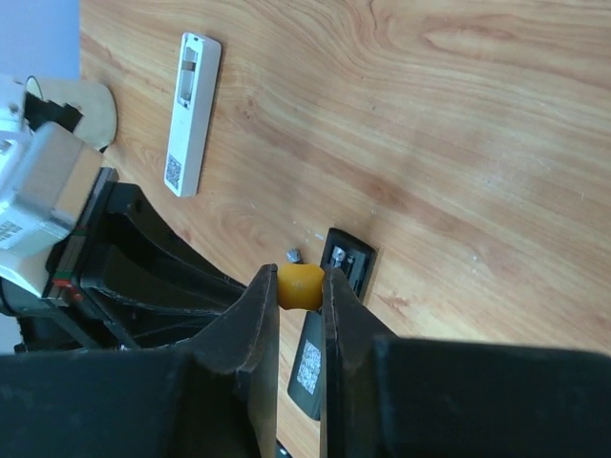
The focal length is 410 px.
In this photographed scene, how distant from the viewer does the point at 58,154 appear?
0.157 metres

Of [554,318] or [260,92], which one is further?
[260,92]

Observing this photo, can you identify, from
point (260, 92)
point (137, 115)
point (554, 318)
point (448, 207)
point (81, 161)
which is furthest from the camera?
point (137, 115)

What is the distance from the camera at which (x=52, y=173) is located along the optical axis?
15.5 centimetres

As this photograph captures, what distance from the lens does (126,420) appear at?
32 millimetres

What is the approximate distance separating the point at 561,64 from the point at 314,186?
0.165m

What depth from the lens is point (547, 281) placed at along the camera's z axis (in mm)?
199

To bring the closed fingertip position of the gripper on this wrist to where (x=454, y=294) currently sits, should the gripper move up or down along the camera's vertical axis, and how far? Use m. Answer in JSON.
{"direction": "down", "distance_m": 0.020}

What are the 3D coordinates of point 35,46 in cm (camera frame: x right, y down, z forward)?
(-40.1, -27.2, 59.4)

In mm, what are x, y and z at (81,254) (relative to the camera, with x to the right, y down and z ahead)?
(-106, 12, 191)

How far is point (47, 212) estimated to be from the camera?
0.507 feet

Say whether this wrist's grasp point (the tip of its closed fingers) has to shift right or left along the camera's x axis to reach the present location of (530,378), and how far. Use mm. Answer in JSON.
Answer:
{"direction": "right", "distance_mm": 27}

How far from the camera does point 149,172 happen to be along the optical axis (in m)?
0.489

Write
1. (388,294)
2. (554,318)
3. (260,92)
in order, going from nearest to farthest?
(554,318)
(388,294)
(260,92)

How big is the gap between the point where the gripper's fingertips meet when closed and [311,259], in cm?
16.4

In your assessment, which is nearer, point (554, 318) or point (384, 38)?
point (554, 318)

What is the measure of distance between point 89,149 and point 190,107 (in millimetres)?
213

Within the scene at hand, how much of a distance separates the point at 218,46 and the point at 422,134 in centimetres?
20.6

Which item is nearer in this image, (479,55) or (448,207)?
(479,55)

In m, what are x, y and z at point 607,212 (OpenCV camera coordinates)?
(0.131, -0.007, 0.178)

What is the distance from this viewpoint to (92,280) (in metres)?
0.185

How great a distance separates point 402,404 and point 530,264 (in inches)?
7.87

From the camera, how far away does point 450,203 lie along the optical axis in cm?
22.8

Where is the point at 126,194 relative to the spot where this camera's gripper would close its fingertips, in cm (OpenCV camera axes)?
(-8.5, -3.5, 6.4)

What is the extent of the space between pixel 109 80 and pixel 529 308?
548 millimetres

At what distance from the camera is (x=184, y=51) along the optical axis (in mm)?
356

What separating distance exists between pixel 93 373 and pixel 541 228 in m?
0.210
